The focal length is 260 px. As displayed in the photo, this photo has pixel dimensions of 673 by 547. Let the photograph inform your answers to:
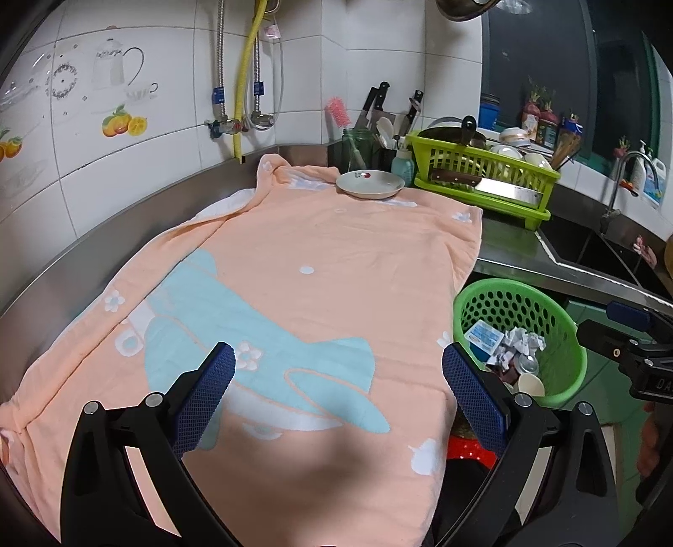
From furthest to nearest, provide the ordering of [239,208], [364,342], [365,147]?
[365,147], [239,208], [364,342]

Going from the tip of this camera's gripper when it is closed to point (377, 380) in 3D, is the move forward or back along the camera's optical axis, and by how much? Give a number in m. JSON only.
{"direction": "forward", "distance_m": 0.110}

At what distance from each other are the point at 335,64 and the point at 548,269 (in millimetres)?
829

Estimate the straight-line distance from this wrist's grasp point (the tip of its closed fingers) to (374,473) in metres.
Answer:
0.14

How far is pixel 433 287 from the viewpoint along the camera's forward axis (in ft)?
1.17

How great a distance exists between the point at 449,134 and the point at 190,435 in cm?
68.0

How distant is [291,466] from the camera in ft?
0.55

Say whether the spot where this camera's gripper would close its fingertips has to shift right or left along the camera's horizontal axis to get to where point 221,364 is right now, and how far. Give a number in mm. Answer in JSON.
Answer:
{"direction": "left", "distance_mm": 47}

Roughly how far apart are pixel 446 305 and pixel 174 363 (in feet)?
1.15

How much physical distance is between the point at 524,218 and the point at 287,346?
674 mm

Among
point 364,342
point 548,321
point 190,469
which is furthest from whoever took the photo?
point 548,321

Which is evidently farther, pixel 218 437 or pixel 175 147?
pixel 175 147

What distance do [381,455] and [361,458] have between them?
0.02 m

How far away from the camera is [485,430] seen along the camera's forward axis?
6.5cm

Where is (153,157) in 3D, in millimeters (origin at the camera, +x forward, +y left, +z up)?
(368, 351, 219)

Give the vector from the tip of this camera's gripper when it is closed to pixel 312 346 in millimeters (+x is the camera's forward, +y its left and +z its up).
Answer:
(144, 28, -47)

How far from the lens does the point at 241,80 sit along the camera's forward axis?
46.9 cm

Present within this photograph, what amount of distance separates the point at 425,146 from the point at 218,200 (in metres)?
0.51

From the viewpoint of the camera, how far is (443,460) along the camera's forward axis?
0.17 metres

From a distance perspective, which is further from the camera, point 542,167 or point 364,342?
point 542,167

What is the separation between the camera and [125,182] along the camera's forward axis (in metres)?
0.32

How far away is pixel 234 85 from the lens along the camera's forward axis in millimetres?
483

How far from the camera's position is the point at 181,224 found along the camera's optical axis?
16.68 inches

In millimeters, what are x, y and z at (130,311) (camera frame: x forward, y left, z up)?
(294, 311, -59)

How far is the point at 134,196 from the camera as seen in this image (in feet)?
1.16

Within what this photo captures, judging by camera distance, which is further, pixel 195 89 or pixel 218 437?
pixel 195 89

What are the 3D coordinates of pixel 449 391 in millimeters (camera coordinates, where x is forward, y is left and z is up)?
(229, -113, -122)
